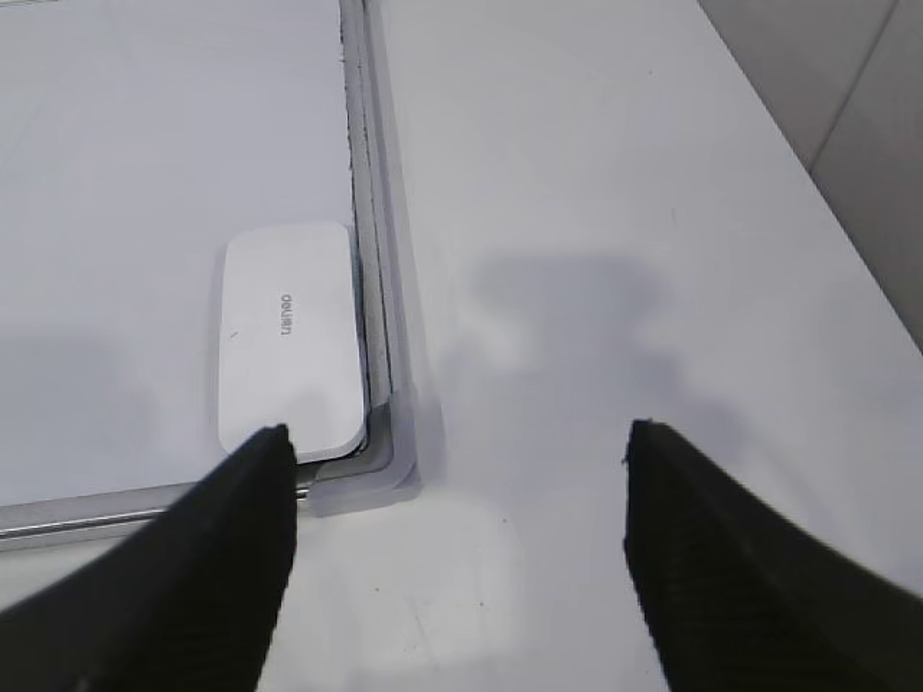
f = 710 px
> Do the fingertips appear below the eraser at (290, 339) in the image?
Yes
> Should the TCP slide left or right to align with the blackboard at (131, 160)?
left
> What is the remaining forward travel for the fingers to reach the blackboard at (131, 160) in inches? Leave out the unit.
13.5
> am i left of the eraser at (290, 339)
No
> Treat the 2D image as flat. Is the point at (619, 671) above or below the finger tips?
Below
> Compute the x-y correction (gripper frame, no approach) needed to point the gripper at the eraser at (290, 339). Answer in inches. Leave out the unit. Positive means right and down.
[-2.8, 2.6]
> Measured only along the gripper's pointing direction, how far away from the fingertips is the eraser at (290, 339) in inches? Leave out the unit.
7.4
